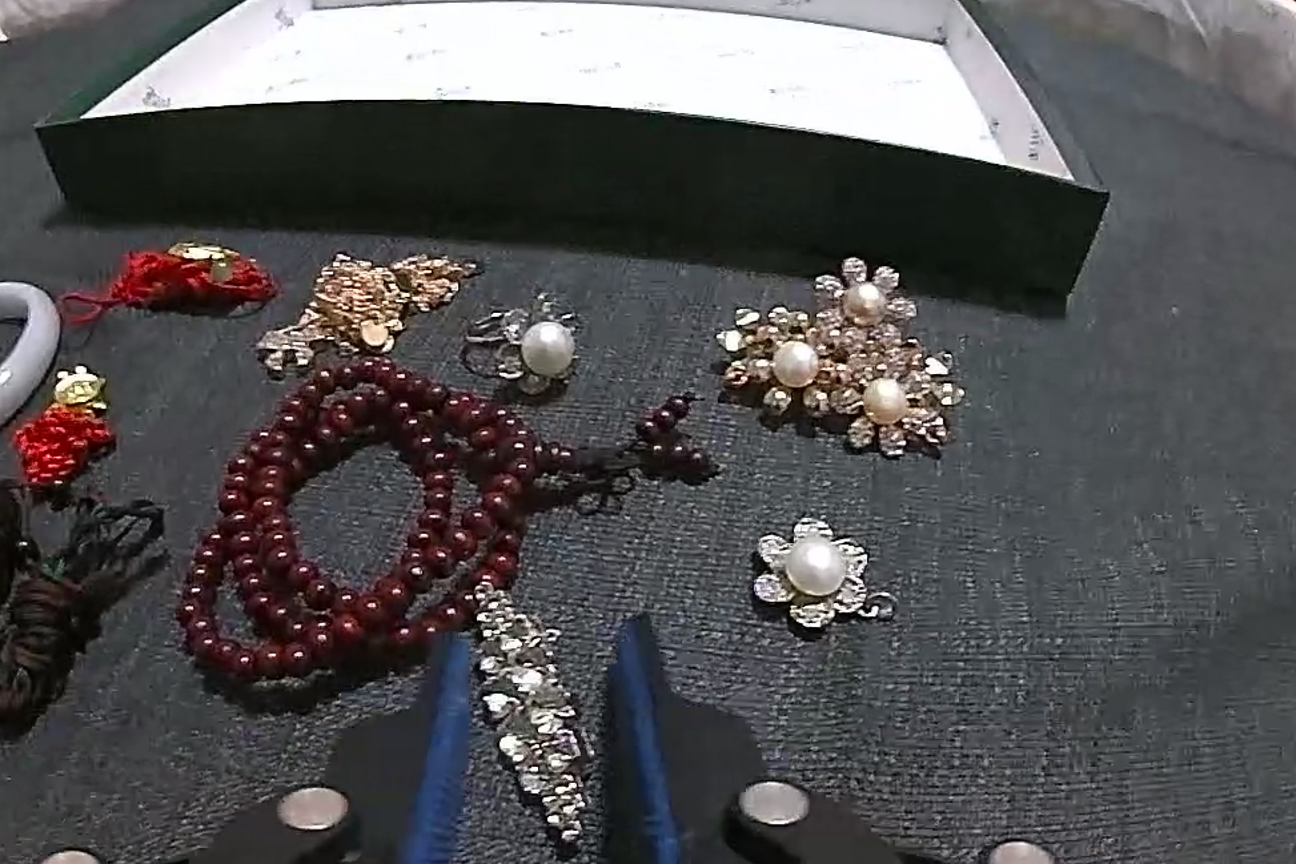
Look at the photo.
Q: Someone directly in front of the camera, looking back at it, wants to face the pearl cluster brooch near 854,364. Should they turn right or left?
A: left
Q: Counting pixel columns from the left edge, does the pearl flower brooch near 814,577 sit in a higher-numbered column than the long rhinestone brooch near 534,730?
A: yes
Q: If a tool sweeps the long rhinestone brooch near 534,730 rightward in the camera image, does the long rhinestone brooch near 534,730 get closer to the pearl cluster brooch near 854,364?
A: yes
